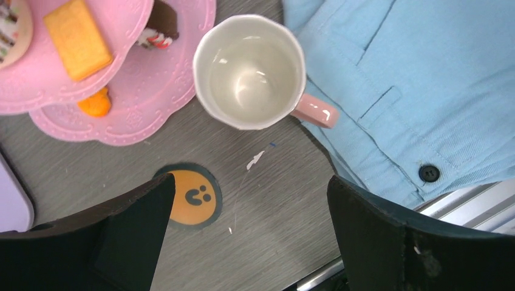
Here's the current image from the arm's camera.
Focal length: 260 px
Question: For the blue towel @ (413, 79) and the toy biscuit, which is closer to the gripper's fingertips?
Answer: the toy biscuit

Question: To be at the smiley coaster @ (191, 197), must the toy biscuit go farther from the camera or closer to it?
Answer: farther

Question: Horizontally in the photo, is the path from the pink stand @ (170, 85) to the blue towel @ (413, 79) to the right or to the left?
Answer: right

Question: Going by the photo, to move the smiley coaster @ (191, 197) to where the toy biscuit is, would you go right or left?
Answer: left

